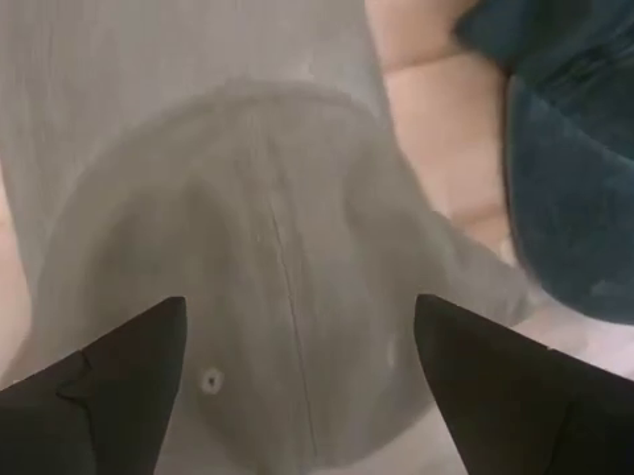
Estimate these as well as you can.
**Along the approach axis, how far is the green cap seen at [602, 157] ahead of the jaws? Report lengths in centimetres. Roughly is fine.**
9

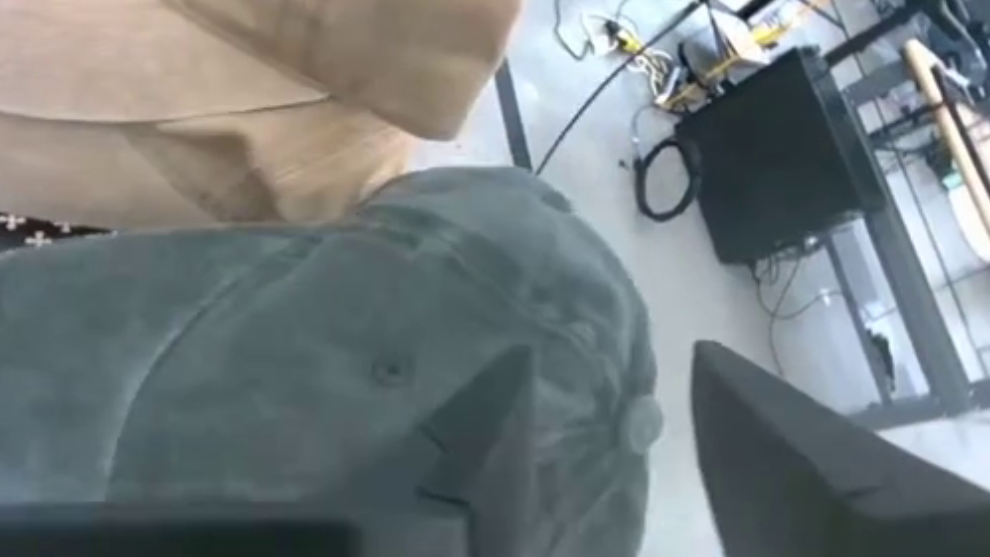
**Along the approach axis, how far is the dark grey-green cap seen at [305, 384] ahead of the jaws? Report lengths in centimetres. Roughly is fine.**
3

